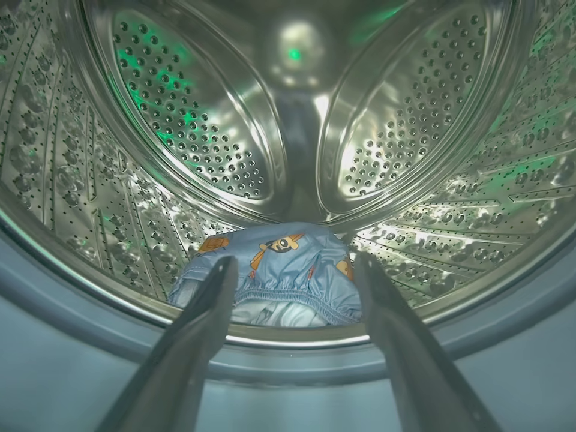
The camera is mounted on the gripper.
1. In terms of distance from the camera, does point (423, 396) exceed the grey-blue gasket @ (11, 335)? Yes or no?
No
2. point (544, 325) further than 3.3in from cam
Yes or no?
Yes
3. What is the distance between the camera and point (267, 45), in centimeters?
The range from the camera to point (267, 45) is 31.2cm.
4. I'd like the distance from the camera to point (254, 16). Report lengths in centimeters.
Point (254, 16) appears at a camera distance of 29.6cm.
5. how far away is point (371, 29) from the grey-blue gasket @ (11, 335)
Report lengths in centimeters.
Between the grey-blue gasket @ (11, 335) and point (371, 29), the distance is 36.8cm.
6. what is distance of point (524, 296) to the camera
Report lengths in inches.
Point (524, 296) appears at a camera distance of 5.0in.
